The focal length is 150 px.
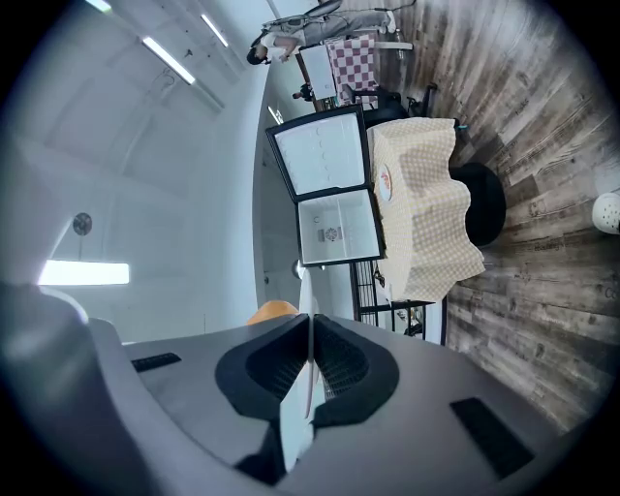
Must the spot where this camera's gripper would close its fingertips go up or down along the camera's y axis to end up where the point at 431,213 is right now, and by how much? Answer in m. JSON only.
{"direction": "up", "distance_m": 0.149}

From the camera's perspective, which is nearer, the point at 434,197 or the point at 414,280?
the point at 434,197

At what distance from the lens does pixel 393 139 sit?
425mm

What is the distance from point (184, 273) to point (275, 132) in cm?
276.0

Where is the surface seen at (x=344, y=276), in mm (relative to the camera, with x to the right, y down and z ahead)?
(832, 795, 3624)

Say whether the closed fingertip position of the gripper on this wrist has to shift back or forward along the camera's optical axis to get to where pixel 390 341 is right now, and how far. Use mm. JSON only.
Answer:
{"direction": "back", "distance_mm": 39}

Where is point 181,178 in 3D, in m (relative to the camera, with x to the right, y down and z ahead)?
(-2.444, -1.253, 2.086)

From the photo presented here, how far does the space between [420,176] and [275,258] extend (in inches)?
147.21

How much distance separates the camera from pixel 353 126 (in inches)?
21.10

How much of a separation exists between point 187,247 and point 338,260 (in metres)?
2.778

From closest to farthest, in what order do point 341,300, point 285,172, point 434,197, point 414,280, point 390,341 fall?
point 390,341 < point 434,197 < point 414,280 < point 285,172 < point 341,300

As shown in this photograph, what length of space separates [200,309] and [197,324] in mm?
263

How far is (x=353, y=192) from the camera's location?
0.804 metres

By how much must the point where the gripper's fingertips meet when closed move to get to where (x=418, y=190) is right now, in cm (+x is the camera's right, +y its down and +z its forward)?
(33.9, -22.3, 27.2)

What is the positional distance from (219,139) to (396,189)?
141.34 inches

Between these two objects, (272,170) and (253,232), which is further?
(272,170)

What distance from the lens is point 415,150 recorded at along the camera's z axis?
377mm

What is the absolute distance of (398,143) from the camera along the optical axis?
0.405m

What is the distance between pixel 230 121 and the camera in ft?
7.904

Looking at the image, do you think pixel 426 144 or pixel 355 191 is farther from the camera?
pixel 355 191

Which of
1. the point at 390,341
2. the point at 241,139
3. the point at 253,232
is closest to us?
the point at 390,341

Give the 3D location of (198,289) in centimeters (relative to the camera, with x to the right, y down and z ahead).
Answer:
(-190.7, 74.0, 205.7)

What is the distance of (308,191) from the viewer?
2.636ft

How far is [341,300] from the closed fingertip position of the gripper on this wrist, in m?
3.817

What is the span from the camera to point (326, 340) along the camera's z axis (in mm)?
87

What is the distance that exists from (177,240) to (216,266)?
3.234 feet

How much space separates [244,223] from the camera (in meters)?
1.970
